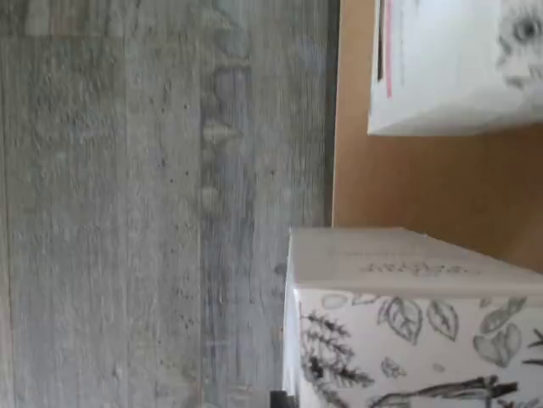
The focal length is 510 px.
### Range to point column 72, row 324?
I'd say 39.0 cm.

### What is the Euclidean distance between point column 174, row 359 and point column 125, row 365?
~3.7 cm

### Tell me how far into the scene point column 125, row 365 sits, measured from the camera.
I'd say 39.4 cm.

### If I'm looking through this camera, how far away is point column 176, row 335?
Depth: 39.4 cm.

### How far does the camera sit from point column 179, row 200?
The camera is 38.5 cm from point column 179, row 200.

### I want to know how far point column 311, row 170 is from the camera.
Around 38.8 cm.

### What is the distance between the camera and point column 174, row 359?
Estimated at 39.6 cm.

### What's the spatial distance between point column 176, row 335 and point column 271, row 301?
approx 7.8 cm

